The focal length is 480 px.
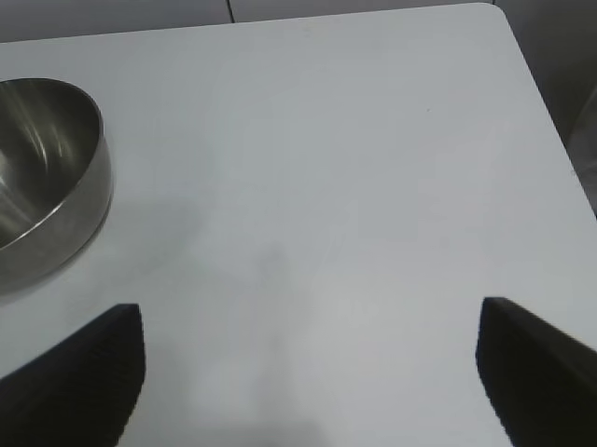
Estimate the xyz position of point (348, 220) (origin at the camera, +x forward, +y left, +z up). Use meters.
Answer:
(0.388, -0.038, -0.006)

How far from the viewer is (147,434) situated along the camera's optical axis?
0.29 metres

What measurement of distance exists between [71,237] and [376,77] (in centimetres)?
33.5

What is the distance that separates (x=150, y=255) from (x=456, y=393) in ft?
0.78

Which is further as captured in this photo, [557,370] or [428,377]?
[428,377]

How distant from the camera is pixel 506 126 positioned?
1.476ft

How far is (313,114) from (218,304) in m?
0.22

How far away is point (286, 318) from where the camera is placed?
1.094ft

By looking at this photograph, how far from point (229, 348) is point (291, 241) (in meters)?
0.10

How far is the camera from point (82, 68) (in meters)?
0.54

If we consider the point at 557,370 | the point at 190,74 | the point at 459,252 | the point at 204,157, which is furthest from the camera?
the point at 190,74

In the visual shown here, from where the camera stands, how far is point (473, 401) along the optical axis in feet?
0.96

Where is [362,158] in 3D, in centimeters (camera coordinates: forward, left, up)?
(43.3, -5.5, 4.9)

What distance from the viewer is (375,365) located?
31.0 cm

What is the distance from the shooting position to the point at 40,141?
43.9 centimetres

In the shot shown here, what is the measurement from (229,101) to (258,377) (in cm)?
29.2

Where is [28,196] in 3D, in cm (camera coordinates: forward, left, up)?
(42.5, 24.0, 1.4)

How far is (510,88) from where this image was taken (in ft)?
1.59

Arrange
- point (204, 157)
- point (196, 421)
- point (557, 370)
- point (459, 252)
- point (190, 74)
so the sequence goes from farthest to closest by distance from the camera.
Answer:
point (190, 74) → point (204, 157) → point (459, 252) → point (196, 421) → point (557, 370)

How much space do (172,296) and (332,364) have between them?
12.5cm

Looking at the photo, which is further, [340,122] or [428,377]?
[340,122]

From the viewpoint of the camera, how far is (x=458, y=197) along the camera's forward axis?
1.307 ft

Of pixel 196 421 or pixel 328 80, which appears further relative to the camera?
pixel 328 80
